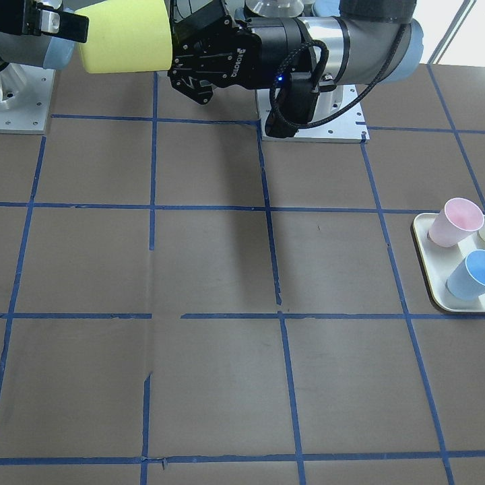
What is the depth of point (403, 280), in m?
0.91
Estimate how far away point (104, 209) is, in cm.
95.8
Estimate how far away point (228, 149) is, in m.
1.05
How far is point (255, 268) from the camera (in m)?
0.91
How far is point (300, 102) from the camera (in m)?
0.48
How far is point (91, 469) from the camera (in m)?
0.72
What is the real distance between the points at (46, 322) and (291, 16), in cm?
73.5
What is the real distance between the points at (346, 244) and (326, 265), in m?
0.07
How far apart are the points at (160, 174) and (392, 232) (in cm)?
49.7
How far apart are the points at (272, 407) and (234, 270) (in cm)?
26.0
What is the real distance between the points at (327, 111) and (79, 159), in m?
0.57
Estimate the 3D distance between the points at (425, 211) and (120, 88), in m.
0.75
